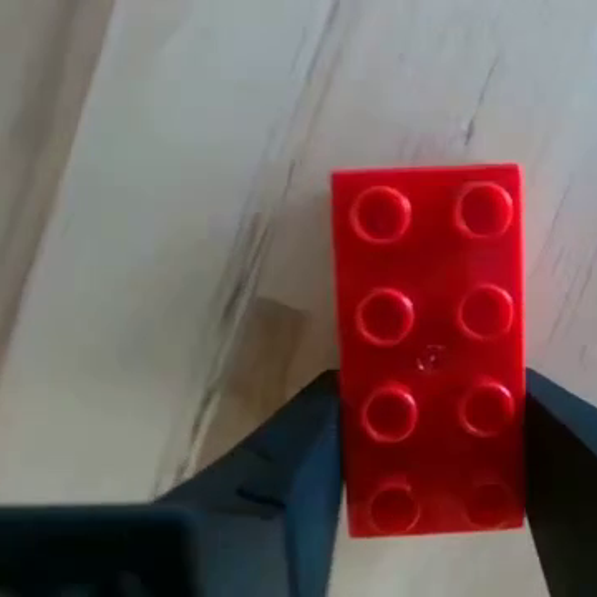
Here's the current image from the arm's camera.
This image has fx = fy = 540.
**Question:** How long is the red studded block from one end to the other? Tell me briefly.
**Answer:** Best guess, 6.2 cm.

**Question:** How wide should I open the fingers to get around the red studded block? Tell me briefly.
**Answer:** It measures about 3.0 cm.

